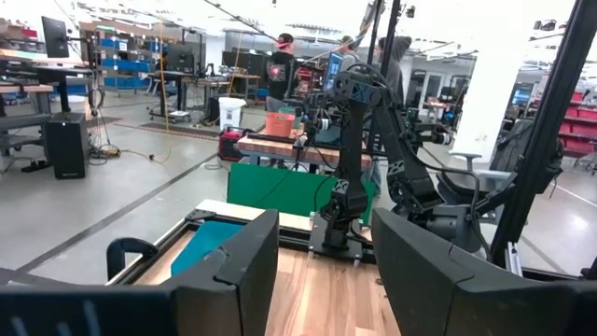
Q: Need the farther of the surface at (493, 123) and the surface at (54, 66) from the camera.
A: The surface at (493, 123).
Q: Which one is less deep in the scene, the surface at (411, 177) or the surface at (495, 57)?
A: The surface at (411, 177).
Q: What's the camera's distance to the surface at (323, 43)?
A: Around 5.01 m.
Q: If you measured straight from the surface at (493, 123) to the surface at (78, 172) with a ruler, what would you get?
A: Around 5.06 m.
